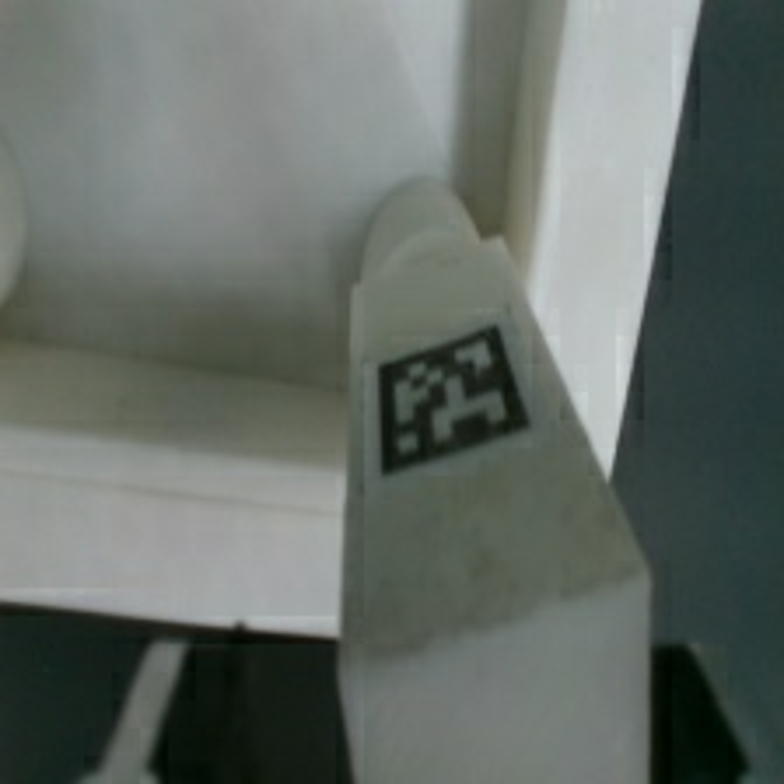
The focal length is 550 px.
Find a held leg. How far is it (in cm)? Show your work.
Location: (467, 439)
Edge pixels: (351, 484), (603, 484)
Apparent span = 603 - 351 = 252 px
Actual span ≈ 3.3 cm
Depth = focal length × actual span / apparent span = 550 × 3.3 / 252 = 7.2 cm
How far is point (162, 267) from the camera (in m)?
0.14
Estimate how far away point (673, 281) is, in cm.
15.4
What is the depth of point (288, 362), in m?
0.15
